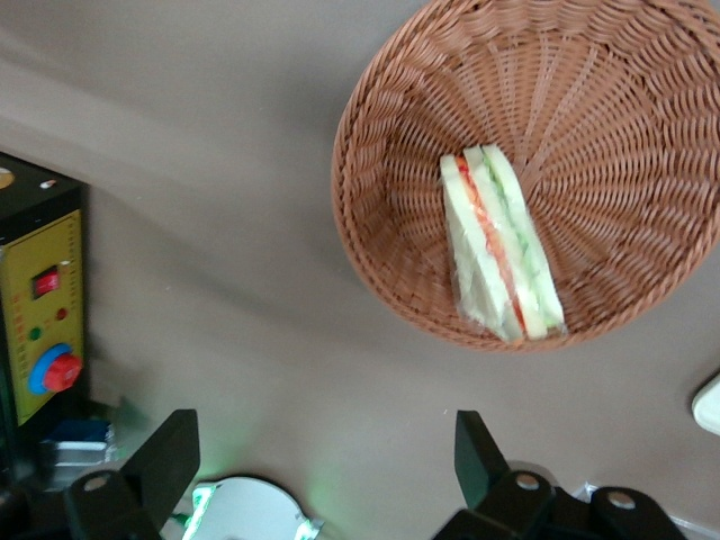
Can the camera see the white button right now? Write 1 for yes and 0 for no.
0
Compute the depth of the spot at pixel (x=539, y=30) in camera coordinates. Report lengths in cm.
30.8
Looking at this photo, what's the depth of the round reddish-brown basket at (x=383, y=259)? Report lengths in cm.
38.6
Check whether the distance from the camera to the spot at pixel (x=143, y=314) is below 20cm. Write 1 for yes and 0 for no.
0
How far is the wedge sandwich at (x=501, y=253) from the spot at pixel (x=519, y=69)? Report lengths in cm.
14.1
